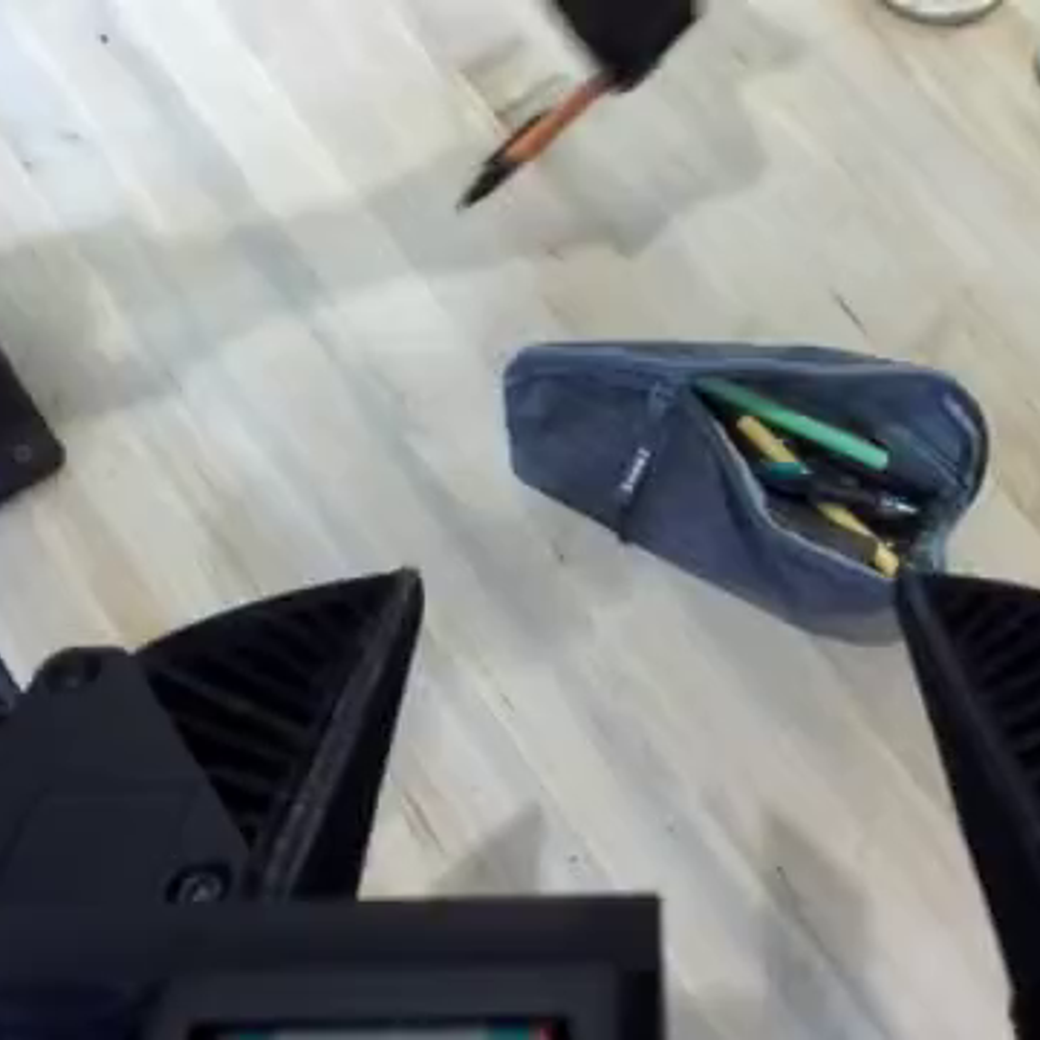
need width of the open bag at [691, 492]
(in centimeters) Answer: Approximately 11.8 centimeters.
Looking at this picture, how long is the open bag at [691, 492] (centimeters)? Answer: I make the open bag at [691, 492] about 22.7 centimeters.
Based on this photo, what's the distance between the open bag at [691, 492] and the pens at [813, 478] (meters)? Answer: Close to 0.060 meters.
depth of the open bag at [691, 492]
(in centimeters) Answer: Its depth is about 49.1 centimeters.
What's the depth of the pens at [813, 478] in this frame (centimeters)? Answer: It's roughly 50.3 centimeters from the lens.
